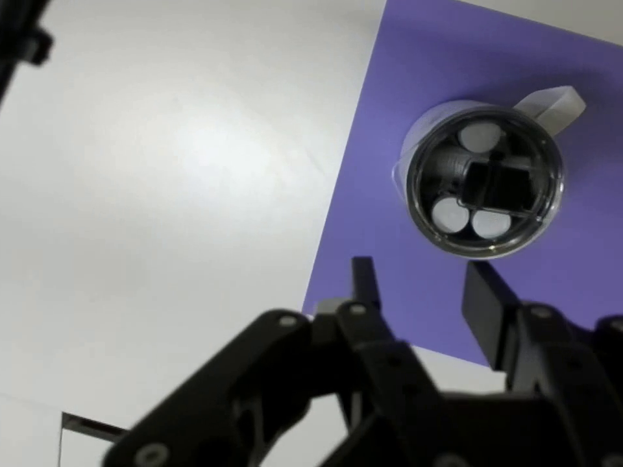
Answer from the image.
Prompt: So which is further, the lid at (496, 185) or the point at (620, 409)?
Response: the lid at (496, 185)

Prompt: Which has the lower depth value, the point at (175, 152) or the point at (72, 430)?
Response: the point at (175, 152)

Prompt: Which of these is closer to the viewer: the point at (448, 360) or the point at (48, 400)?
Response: the point at (448, 360)

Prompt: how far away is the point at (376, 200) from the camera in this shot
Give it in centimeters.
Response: 37.3 cm

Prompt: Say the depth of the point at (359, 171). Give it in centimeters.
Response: 36.8 cm

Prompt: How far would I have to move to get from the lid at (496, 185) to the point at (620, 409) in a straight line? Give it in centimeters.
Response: 19.6 cm

